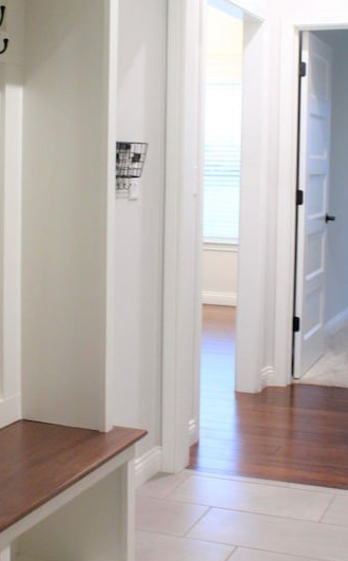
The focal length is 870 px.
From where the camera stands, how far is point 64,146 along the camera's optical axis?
2.61 m

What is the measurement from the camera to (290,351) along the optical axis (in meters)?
5.21

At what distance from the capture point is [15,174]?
262 centimetres

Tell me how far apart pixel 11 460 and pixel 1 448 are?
10cm

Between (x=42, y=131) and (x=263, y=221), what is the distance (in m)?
2.48

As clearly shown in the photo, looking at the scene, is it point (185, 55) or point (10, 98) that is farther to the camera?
point (185, 55)

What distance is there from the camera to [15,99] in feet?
8.51

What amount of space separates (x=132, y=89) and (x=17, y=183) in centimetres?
92

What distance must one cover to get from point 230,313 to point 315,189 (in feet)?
7.71

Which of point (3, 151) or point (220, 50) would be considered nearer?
point (3, 151)

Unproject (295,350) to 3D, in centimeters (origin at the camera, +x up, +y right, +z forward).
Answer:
(-42, 73, 527)

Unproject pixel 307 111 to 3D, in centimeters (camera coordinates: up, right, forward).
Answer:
(100, 79, 507)

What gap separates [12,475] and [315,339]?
3666 mm

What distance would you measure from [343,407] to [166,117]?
78.6 inches

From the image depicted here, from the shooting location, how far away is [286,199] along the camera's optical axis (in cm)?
503

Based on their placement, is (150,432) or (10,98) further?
(150,432)

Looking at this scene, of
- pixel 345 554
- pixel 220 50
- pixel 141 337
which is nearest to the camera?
pixel 345 554

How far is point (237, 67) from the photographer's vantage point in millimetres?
7652

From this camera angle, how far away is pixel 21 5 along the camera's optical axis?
2.60 meters

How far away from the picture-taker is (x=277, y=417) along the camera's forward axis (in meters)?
4.55

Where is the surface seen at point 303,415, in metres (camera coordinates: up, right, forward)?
(-0.70, 0.68, 4.59)

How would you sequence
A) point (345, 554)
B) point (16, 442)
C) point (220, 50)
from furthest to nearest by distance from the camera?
1. point (220, 50)
2. point (345, 554)
3. point (16, 442)

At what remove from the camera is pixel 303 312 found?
206 inches
